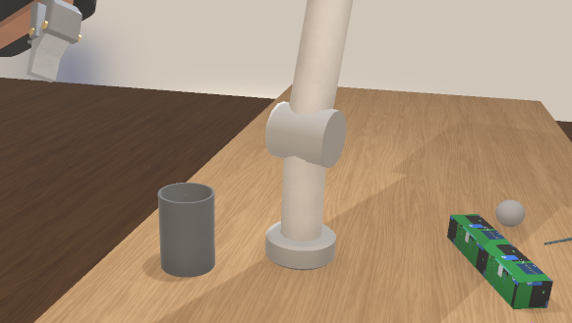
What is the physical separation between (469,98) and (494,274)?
3.789 feet

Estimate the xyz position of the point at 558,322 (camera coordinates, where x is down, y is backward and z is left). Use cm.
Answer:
(18.8, -72.0, -31.7)

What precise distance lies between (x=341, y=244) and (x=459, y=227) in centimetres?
17.0

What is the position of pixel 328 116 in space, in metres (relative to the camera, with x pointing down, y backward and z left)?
(-0.056, -0.755, -0.052)

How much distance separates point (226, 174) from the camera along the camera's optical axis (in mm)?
1154

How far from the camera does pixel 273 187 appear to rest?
3.606ft

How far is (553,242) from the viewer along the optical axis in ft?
3.022

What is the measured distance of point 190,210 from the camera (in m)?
0.747

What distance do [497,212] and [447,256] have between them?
153 millimetres

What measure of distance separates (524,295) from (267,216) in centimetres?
39.9

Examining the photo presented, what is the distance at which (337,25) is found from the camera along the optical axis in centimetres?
76.0

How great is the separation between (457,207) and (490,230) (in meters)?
0.175

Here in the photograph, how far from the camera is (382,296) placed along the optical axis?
29.71 inches

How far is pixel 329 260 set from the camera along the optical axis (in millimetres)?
823

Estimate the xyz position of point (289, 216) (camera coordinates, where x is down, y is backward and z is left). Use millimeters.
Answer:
(74, -809, -4)

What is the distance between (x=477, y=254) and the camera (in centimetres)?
83.2

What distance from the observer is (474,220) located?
897 millimetres
